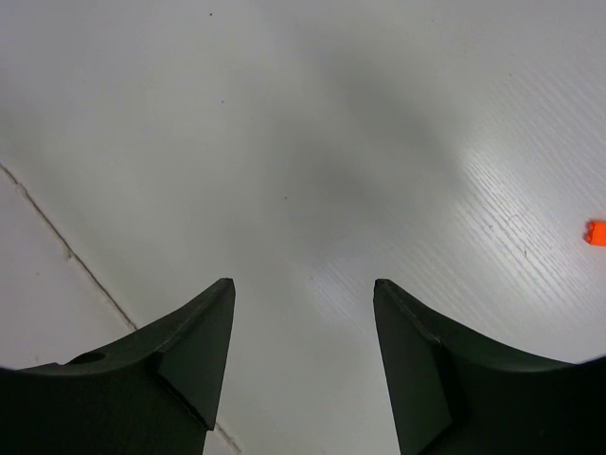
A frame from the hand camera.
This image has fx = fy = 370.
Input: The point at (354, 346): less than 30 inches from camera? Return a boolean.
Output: True
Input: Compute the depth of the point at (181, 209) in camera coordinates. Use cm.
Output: Depth: 35.2 centimetres.
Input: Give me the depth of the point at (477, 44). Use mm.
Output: Somewhere near 252 millimetres.
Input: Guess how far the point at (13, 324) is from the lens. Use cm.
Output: It's 45.4 centimetres away.
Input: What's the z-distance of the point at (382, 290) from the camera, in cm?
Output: The depth is 13.6 centimetres.
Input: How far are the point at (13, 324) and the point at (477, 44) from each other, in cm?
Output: Looks like 57.4 centimetres.
